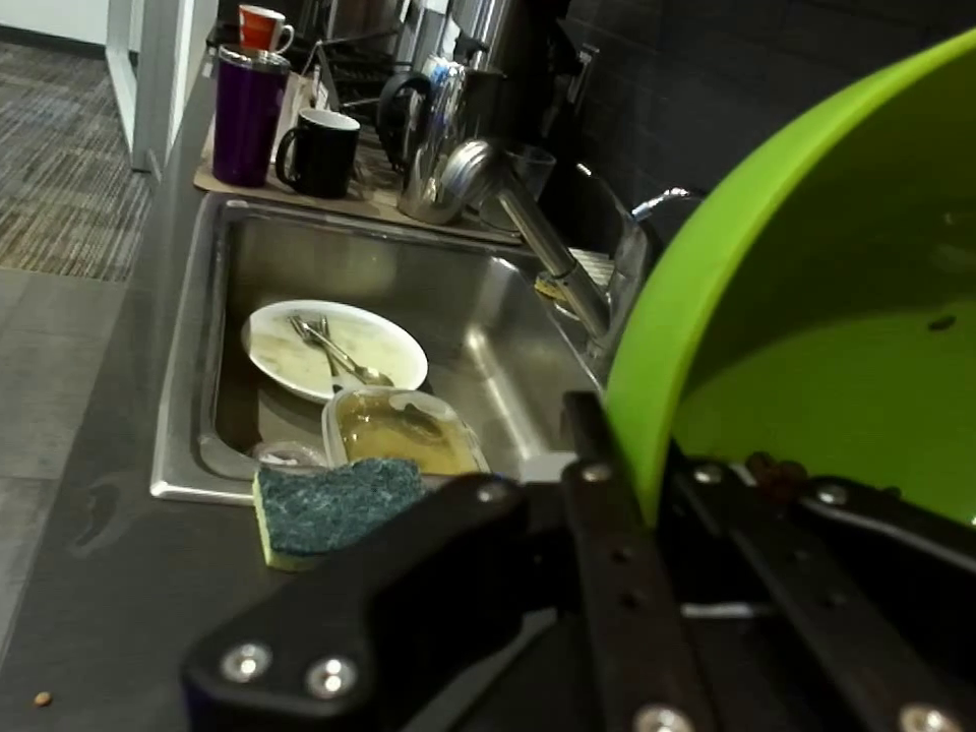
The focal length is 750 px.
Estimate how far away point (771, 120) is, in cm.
84.3
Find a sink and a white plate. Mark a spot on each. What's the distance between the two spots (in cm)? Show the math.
Sink: pixel (491, 370), depth ~ 98.1 cm
White plate: pixel (386, 341), depth ~ 92.4 cm
Offset in the image plane ~ 13.6 cm
Depth offset = 98.1 - 92.4 = 5.7 cm
Straight-line distance = sqrt(offset in the image plane**2 + depth offset**2) = sqrt(13.6**2 + 5.7**2) = 14.7 cm
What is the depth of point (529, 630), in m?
0.441
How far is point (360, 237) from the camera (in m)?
0.959
